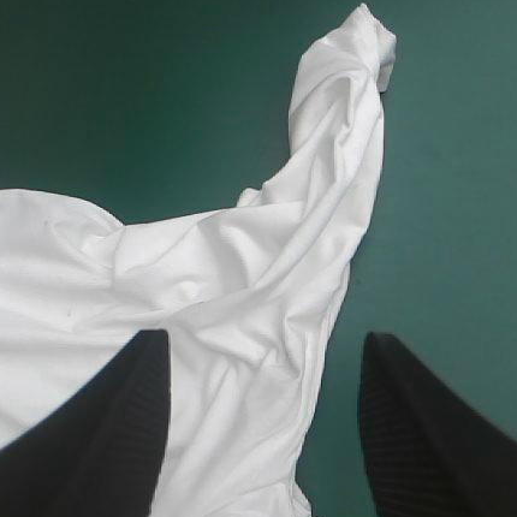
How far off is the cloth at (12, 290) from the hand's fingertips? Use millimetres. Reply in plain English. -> About 335 mm straight-line.
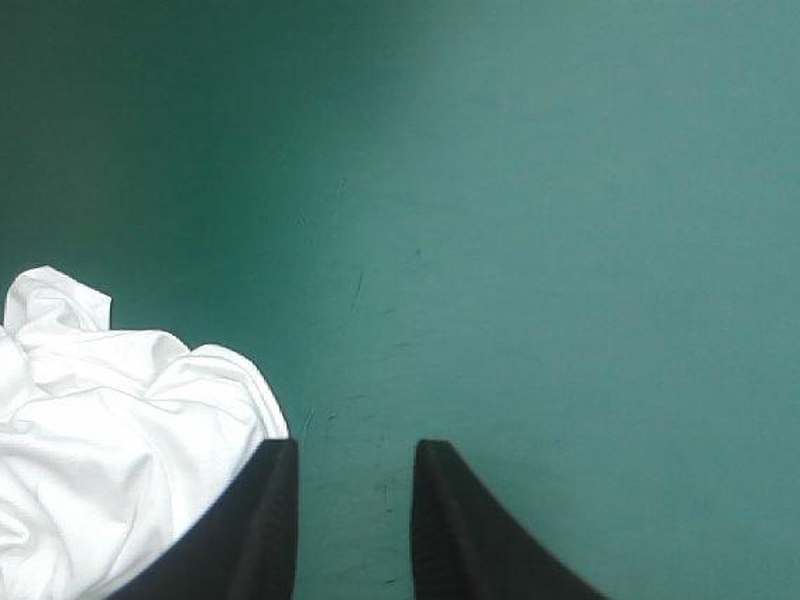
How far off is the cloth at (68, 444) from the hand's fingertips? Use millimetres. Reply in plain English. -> About 323 mm straight-line.
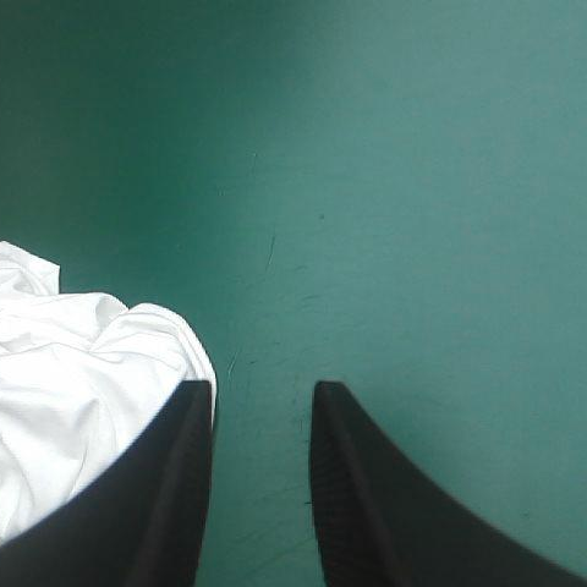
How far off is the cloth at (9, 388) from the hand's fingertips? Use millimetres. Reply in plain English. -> About 330 mm straight-line.
